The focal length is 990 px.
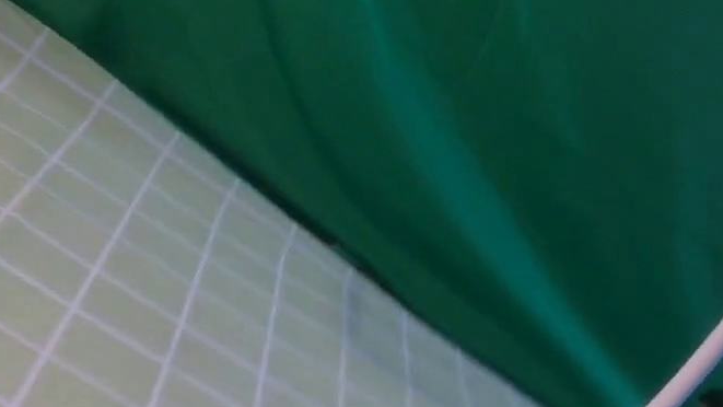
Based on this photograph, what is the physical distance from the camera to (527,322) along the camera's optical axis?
0.682 metres

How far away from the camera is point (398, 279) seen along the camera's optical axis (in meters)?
0.679

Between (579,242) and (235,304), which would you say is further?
(579,242)

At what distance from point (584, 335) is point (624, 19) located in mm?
221

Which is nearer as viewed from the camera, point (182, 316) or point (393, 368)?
point (182, 316)

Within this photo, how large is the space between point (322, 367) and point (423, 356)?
0.118 meters

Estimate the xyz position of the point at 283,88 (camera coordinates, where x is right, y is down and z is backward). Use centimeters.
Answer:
(-5.1, -7.7, -65.7)

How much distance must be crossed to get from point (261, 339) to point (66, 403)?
151mm

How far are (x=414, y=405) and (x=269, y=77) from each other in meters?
0.237

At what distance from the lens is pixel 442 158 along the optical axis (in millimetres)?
658

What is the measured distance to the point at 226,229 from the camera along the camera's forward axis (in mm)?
601

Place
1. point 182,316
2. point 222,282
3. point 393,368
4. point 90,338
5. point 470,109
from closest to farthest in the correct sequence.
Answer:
point 90,338
point 182,316
point 222,282
point 393,368
point 470,109

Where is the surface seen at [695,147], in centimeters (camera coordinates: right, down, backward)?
(21.8, -3.7, -63.9)

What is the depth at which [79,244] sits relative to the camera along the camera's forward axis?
0.482m

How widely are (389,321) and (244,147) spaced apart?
0.153 m

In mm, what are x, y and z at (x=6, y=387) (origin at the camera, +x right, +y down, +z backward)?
(-130, 68, -368)

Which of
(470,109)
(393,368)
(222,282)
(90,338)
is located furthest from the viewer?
(470,109)

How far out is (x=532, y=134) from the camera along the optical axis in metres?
0.652

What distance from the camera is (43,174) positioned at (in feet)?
1.687

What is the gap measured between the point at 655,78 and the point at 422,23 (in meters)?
0.154

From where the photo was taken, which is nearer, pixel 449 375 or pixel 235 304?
pixel 235 304

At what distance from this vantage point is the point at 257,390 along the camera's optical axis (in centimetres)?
47.7

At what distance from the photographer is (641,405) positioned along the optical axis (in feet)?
2.286
